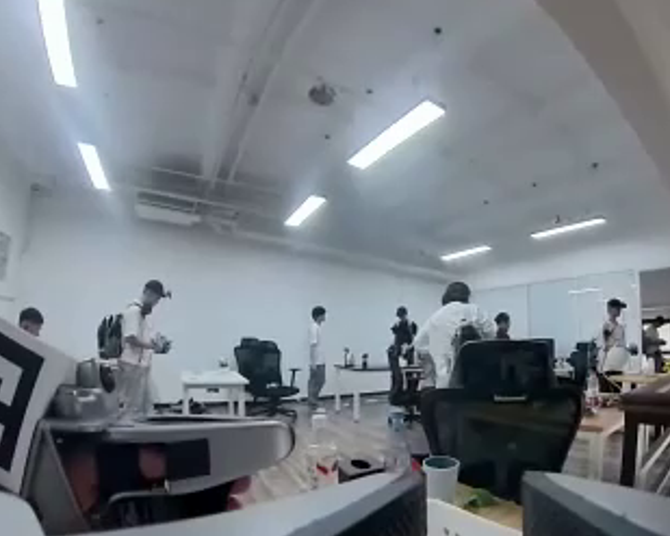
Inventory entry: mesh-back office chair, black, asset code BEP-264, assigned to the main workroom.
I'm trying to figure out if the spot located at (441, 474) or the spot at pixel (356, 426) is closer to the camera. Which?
Between the spot located at (441, 474) and the spot at pixel (356, 426), the lens is nearest to the spot located at (441, 474).

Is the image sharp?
No, the picture looks hazy and soft, with little fine detail.

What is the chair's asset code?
The chair's asset code is BEP-264.

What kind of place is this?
It is a large indoor room like an office or workshop, with white walls, desks and swivel chairs.

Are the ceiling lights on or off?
Switched on

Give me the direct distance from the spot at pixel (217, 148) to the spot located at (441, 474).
The vector from the spot at pixel (217, 148) to the spot located at (441, 474) has a length of 4.60 m.

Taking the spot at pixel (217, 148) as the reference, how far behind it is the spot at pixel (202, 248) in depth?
Behind the spot at pixel (217, 148), at a greater camera distance, sits the spot at pixel (202, 248), by 1.26 m.

